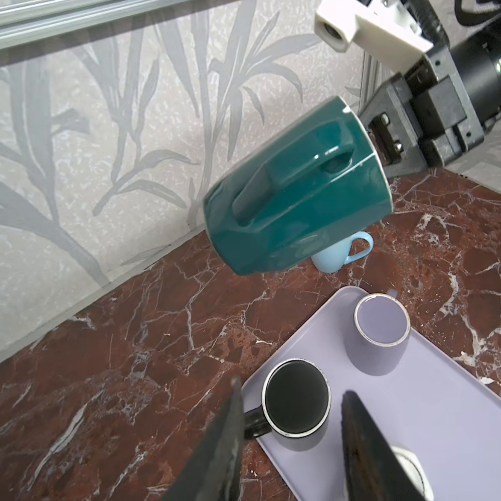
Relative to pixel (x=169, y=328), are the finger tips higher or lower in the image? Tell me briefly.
In the image, the finger tips appear lower than pixel (x=169, y=328).
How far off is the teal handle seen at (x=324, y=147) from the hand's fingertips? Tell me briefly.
It measures 103 millimetres.
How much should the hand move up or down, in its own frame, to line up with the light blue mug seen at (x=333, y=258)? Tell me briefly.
Go 163 millimetres down.
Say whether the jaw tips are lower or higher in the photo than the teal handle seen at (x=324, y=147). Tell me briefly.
In the photo, the jaw tips appear lower than the teal handle seen at (x=324, y=147).
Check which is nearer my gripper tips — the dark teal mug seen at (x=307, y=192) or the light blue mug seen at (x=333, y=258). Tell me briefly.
The dark teal mug is nearest.
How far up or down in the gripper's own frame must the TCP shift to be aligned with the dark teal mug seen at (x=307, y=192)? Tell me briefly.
It's 41 millimetres up.
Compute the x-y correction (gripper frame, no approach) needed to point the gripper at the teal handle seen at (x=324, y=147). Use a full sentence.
It's 15 millimetres right and 64 millimetres up in the gripper's frame.
